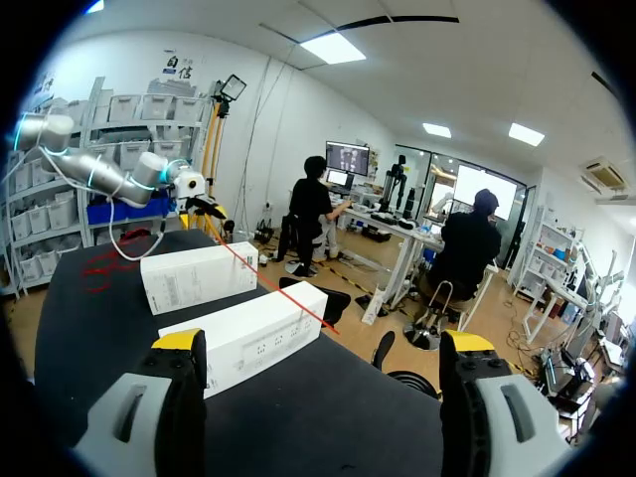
**What is the distance between the surface at (x=435, y=299) and the tape at (x=284, y=292), measured point to point? Reply in plain English.**
approx 1.28 m

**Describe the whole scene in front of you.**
A dark table holds two long white boxes, with a thin red line stretching across them and a robot arm with glowing blue rings to the left. Behind it is a bright white workshop with shelves of bins, desks and screens. Two people in dark clothes are sitting in the room, and your two gripper fingers show at the bottom.

**Which object, the surface at (x=332, y=125) or the tape at (x=284, y=292), has more distance to the camera? Reply in plain English.**
The more distant is the surface at (x=332, y=125).

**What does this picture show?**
It shows a wide-angle view of a workshop or lab, with white boxes on a dark table, a robot arm, and people sitting at desks in the background.

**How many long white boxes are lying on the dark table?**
There are two long white boxes on the table.

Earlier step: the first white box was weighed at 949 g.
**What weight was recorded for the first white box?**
The recorded weight was 949 g.

**What distance separates the surface at (x=153, y=288) from the camera? Reply in plain English.**
I'd say 0.31 m.

